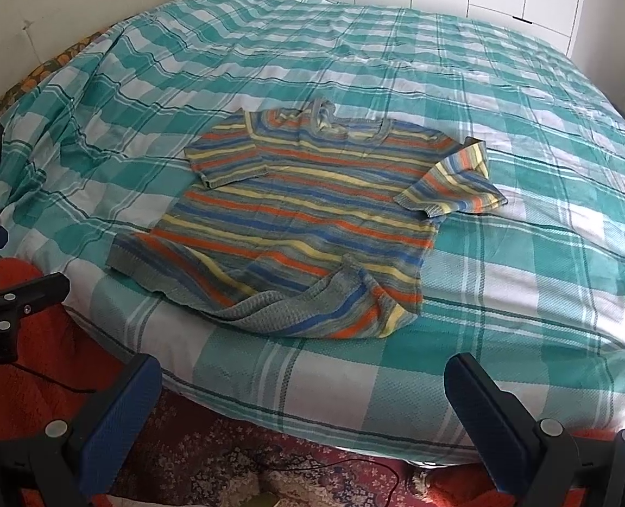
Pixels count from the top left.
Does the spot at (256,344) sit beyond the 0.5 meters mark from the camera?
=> no
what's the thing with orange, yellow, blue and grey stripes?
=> a short-sleeved knit top
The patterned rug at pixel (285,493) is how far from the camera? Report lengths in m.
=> 0.598 meters
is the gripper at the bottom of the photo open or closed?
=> open
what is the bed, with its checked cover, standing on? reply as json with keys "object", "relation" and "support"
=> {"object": "bed", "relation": "on", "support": "patterned rug"}
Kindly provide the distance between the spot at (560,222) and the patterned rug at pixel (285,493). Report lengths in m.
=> 0.751 meters
